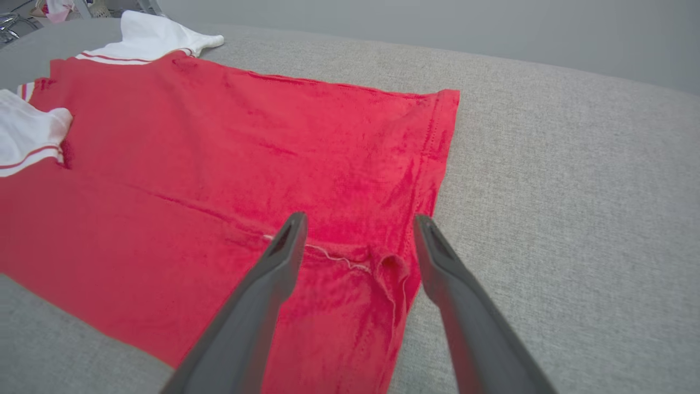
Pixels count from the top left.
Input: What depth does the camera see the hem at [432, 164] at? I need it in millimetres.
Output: around 187 mm
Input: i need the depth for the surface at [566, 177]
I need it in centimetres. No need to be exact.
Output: around 19 cm
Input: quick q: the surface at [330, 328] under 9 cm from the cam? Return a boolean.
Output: false
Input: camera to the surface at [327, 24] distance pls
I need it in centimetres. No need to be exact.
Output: around 54 cm
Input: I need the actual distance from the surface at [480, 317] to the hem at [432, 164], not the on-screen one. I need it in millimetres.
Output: around 134 mm
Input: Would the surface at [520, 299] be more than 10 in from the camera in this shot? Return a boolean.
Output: false
